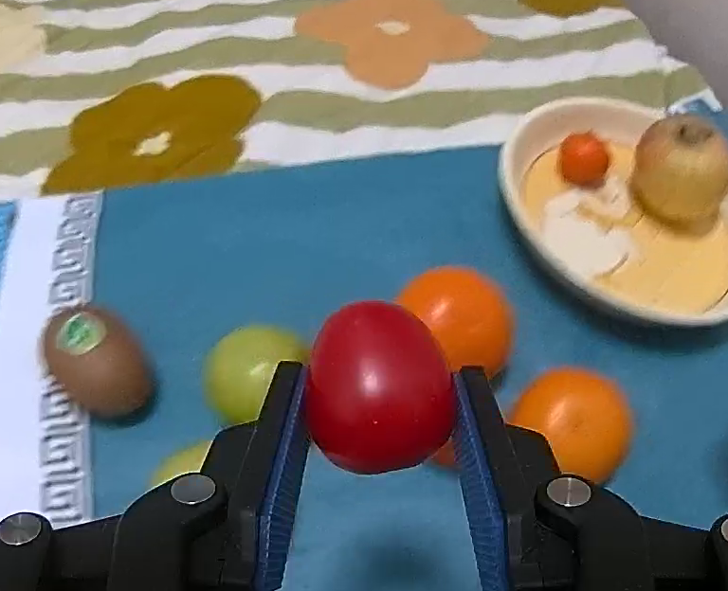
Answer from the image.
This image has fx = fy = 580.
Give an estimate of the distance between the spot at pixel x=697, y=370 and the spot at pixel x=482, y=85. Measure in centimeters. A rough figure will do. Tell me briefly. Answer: Somewhere around 58 centimetres.
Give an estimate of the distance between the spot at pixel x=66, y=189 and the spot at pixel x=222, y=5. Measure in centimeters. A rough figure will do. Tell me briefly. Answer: Somewhere around 43 centimetres.
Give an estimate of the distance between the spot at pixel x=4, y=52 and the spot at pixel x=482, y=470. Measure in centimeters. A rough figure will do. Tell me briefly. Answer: Somewhere around 100 centimetres.
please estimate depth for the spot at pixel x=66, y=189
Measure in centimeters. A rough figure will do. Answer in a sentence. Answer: I'd estimate 63 centimetres.
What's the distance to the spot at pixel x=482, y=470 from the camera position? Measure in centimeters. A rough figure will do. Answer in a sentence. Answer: I'd estimate 9 centimetres.
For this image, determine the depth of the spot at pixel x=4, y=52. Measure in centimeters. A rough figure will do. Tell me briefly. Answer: Roughly 76 centimetres.
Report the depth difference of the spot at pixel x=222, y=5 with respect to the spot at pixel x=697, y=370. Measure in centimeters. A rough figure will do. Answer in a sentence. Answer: That's about 55 centimetres.
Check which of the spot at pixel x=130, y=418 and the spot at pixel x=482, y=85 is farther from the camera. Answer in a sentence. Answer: I think the spot at pixel x=482, y=85.
